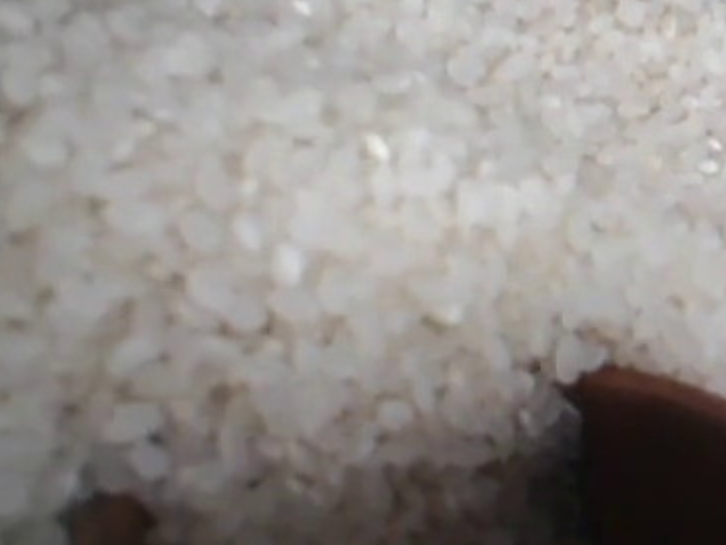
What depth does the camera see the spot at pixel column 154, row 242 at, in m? 0.098 meters.
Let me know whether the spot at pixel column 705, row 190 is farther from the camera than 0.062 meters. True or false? True.
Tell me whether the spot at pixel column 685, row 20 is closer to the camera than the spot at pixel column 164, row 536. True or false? False.
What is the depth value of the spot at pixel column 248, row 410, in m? 0.097 meters.
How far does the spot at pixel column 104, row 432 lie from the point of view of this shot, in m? 0.093 meters.
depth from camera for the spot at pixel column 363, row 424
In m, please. 0.100 meters.
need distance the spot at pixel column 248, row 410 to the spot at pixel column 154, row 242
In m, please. 0.019 meters.
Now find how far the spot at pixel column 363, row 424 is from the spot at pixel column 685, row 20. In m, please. 0.073 meters.
